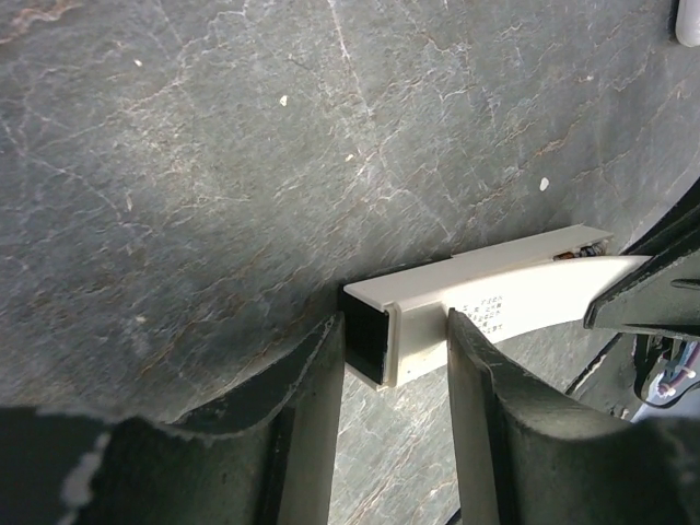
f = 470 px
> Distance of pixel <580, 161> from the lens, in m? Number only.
0.223
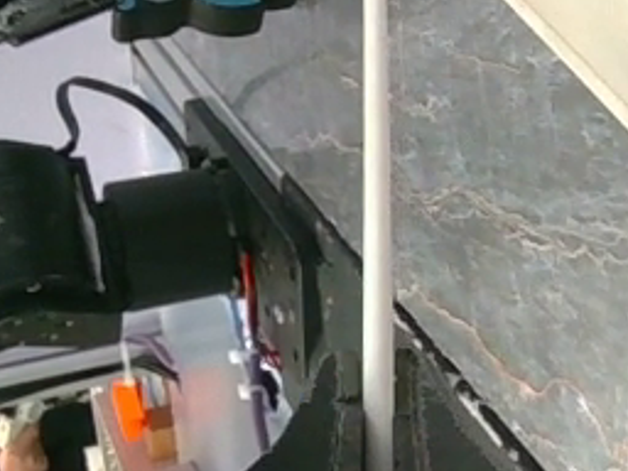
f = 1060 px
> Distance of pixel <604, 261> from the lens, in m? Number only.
0.229
